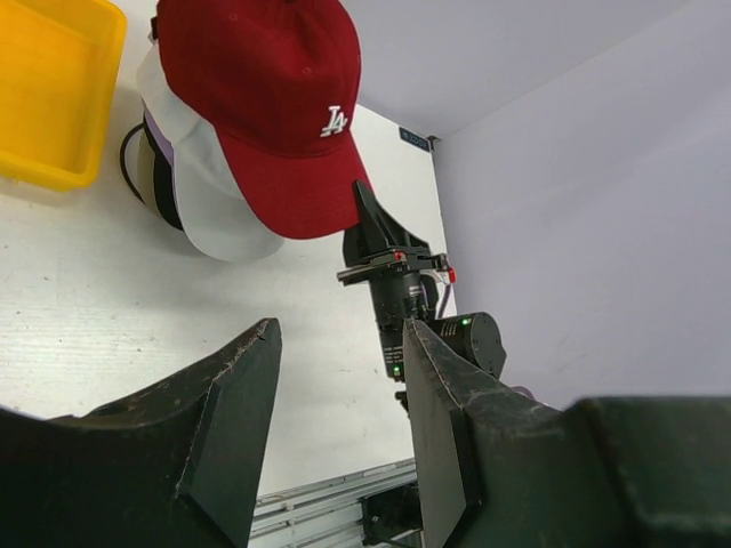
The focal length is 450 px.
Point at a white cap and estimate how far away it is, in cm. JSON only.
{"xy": [219, 223], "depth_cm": 50.0}
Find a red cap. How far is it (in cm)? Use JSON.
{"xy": [267, 69], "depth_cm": 34.9}
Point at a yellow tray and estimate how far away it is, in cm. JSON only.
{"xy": [59, 45], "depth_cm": 53.9}
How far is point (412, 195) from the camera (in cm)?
98.5
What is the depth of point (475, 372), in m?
0.10
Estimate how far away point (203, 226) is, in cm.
49.7
